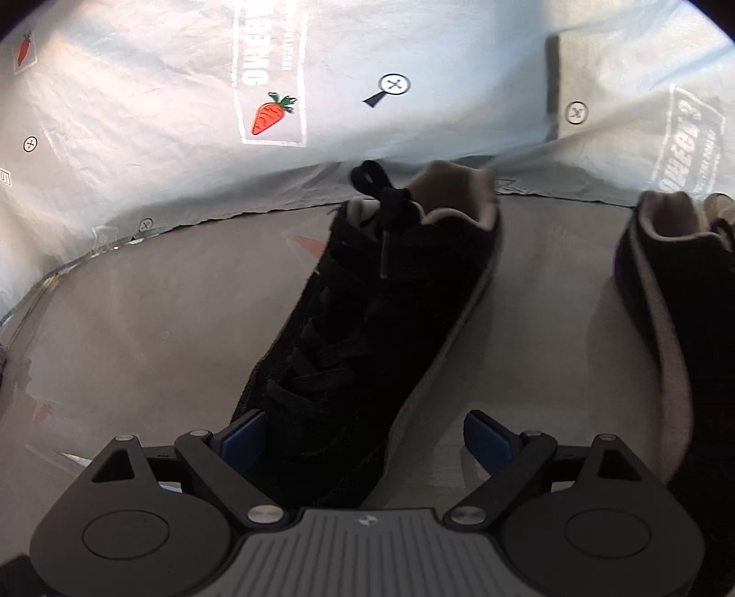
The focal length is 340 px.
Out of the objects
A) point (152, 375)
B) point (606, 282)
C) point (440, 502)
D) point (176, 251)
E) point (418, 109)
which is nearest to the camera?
point (440, 502)

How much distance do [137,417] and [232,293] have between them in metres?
0.133

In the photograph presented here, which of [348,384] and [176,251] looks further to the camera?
[176,251]

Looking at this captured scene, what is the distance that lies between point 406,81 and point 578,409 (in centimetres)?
31.1

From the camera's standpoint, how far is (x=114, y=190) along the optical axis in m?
0.400

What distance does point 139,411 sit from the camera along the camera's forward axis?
0.735ft

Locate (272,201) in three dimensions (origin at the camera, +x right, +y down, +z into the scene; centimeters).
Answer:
(-10.9, -15.5, 36.6)

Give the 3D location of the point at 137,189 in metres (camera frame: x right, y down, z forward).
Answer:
(-0.346, -0.221, 0.401)

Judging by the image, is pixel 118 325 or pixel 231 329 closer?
pixel 231 329

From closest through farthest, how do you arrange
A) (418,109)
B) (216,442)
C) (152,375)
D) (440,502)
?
1. (216,442)
2. (440,502)
3. (152,375)
4. (418,109)

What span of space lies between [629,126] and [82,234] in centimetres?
81.0

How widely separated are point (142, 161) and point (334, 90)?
295 mm

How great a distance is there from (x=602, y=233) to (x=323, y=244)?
25.0cm

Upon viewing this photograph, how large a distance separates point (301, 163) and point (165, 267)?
20.0 cm

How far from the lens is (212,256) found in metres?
0.330

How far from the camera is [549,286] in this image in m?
0.219

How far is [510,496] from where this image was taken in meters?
0.060

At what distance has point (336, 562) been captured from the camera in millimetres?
44

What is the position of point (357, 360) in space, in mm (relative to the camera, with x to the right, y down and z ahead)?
(-3, 8, 117)

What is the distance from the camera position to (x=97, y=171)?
1.207ft

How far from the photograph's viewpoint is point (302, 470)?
11.1 cm

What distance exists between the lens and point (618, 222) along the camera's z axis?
245 mm

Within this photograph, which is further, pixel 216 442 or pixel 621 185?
pixel 621 185
